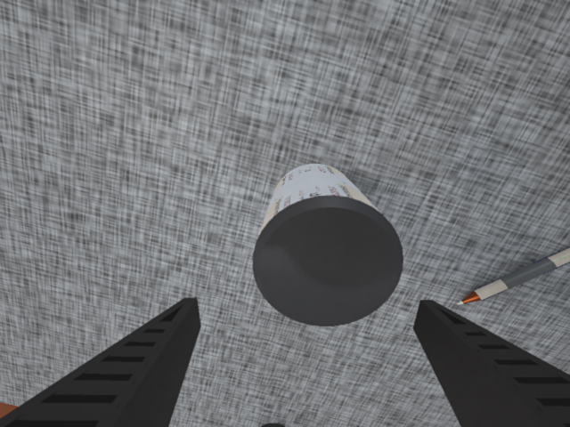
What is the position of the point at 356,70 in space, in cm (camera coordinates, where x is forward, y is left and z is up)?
(18.5, -5.4, 10.8)

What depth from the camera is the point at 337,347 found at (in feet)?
0.906

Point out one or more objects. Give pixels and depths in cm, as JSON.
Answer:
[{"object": "marker", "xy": [518, 277], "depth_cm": 22.5}, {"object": "can", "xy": [325, 250], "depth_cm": 11.4}]

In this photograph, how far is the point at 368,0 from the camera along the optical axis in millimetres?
170

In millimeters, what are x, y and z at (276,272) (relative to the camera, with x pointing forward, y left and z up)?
(119, 4, -29)

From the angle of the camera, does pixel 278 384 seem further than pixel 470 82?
Yes

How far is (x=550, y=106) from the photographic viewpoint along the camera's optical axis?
18.6 centimetres

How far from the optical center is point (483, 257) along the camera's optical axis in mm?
231

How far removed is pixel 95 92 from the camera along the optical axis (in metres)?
0.198

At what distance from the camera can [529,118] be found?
0.190 m

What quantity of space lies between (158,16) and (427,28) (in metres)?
0.195

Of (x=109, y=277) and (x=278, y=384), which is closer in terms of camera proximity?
(x=109, y=277)

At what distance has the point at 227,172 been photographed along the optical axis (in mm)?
215

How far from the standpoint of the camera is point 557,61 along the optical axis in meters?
0.177

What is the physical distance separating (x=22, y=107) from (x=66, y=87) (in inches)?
1.77

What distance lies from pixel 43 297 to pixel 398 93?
410mm

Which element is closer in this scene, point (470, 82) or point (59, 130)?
point (470, 82)

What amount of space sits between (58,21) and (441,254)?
0.369 m
